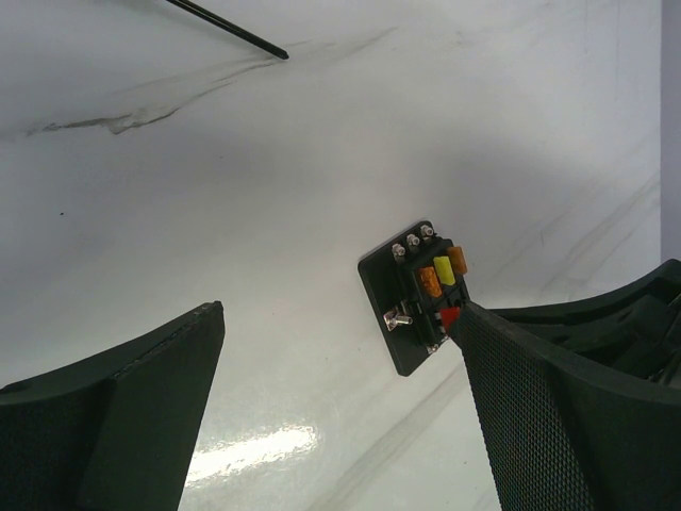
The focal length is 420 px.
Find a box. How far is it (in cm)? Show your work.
Location: (420, 293)
Edge pixels: (399, 234), (442, 344)
Size in the image = √((442 - 399)² + (344 - 234)²) = 118 px
Physical size ≈ 7.6 cm
Distance from the camera = focal length × physical size / size in the image = 420 × 7.6 / 118 = 27.1 cm
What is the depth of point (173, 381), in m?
0.108
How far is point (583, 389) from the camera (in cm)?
7.4
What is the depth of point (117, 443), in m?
0.082
